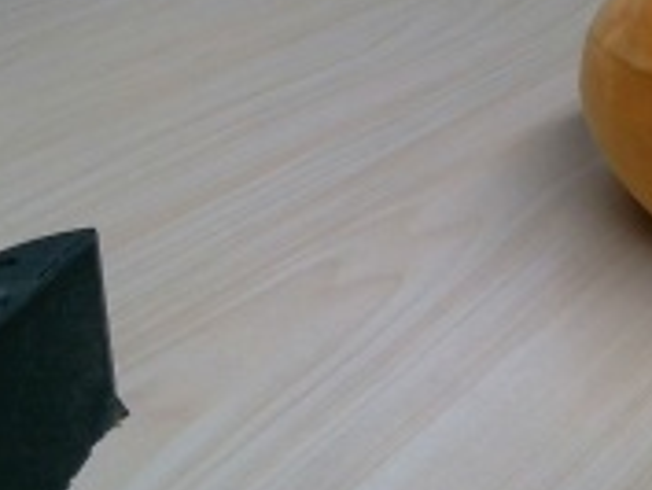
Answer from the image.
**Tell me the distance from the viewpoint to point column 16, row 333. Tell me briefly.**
From the lens, point column 16, row 333 is about 7.5 centimeters away.

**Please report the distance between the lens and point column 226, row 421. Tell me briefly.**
Point column 226, row 421 lies at roughly 22.8 centimeters from the camera.

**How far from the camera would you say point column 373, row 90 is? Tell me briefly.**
In this image, the depth of point column 373, row 90 is roughly 36.4 centimeters.

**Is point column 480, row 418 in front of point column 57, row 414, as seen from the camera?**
no

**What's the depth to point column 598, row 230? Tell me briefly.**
Point column 598, row 230 is at a depth of 27.6 centimeters.

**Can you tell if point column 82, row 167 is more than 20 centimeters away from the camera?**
yes

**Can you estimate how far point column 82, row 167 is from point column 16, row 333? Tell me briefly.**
The 3D distance between point column 16, row 333 and point column 82, row 167 comes to 26.9 centimeters.

